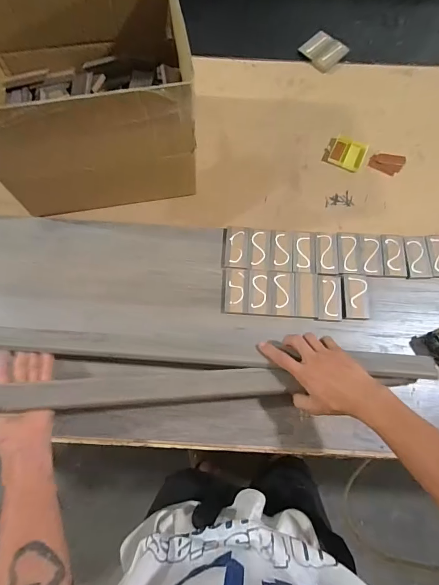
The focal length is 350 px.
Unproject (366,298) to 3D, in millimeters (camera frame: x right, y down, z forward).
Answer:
(256, 11, 619)

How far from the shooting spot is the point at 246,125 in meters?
0.742

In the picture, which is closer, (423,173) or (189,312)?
(189,312)

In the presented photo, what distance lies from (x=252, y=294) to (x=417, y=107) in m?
0.575

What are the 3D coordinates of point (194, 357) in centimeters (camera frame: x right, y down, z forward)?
(-4.2, 10.9, 59.2)

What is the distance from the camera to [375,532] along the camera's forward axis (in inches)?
54.80

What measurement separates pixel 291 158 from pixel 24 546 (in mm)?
738

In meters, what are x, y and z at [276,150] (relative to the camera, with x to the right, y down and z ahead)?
(0.118, -0.293, 0.730)

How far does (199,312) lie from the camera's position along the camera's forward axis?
609mm

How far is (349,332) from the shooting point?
0.602 metres

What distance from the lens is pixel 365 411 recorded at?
442mm

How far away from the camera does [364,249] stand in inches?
25.58

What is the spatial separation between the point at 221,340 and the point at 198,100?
0.500m

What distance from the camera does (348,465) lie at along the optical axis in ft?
4.592

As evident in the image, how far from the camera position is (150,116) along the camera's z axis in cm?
48.1

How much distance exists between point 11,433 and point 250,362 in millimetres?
350

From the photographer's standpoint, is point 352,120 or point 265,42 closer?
point 352,120

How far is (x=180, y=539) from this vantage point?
0.401 metres

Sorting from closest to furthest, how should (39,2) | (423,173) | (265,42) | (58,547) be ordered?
(58,547) → (39,2) → (423,173) → (265,42)

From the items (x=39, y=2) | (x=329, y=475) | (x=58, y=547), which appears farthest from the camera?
(x=329, y=475)

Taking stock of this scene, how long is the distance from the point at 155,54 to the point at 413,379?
0.710 metres

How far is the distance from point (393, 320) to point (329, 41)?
638 millimetres

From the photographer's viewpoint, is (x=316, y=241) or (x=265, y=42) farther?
(x=265, y=42)
